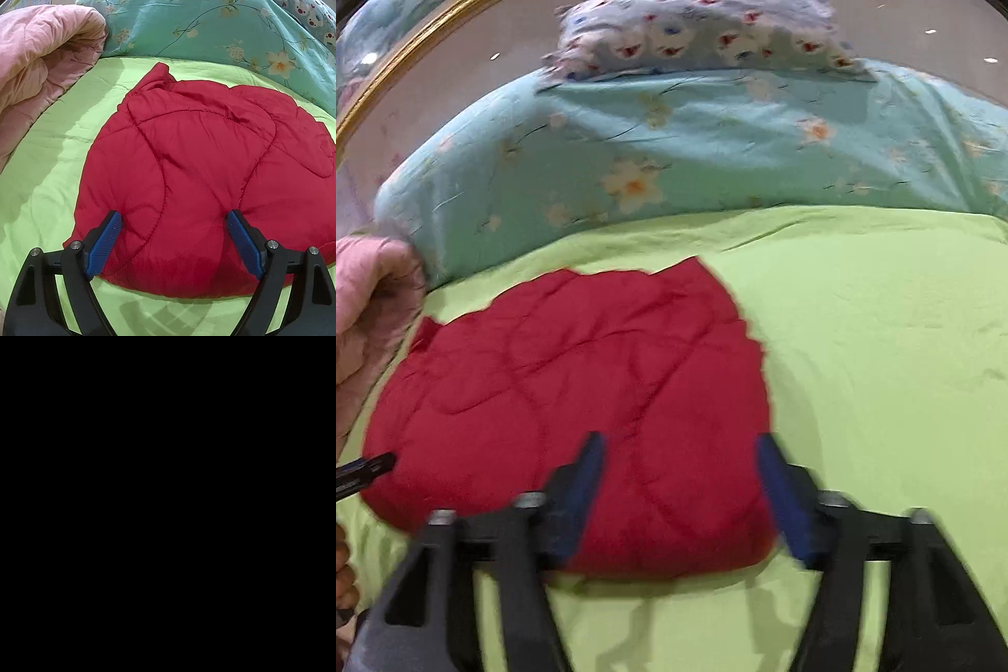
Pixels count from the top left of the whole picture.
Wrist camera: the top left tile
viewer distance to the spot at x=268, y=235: 10 cm.
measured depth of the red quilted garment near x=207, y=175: 12 cm.
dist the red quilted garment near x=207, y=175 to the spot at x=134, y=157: 6 cm.
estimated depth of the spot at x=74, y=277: 5 cm.
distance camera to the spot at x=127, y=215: 11 cm.
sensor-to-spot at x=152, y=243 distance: 10 cm.
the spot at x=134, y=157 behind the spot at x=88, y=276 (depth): 8 cm.
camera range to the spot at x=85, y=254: 6 cm.
